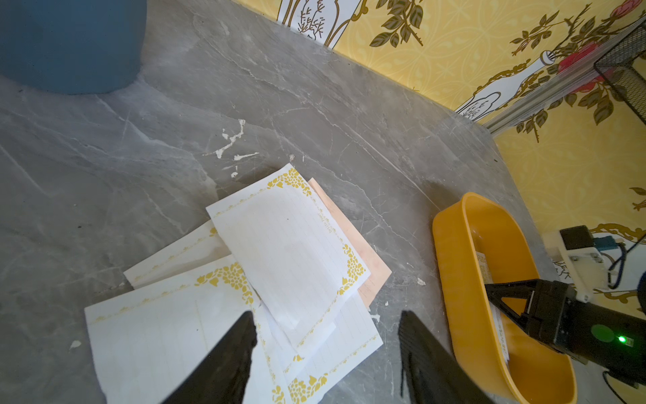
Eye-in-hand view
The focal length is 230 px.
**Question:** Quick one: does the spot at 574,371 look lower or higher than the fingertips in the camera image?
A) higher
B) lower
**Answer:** B) lower

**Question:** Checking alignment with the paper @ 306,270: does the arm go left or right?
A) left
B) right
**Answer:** A) left

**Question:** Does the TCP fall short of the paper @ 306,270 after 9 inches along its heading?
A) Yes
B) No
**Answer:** B) No

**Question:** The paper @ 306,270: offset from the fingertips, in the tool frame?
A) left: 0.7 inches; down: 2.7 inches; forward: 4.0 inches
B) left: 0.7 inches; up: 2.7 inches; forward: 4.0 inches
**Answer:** A) left: 0.7 inches; down: 2.7 inches; forward: 4.0 inches

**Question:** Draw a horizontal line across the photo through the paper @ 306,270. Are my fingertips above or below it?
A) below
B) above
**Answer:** A) below

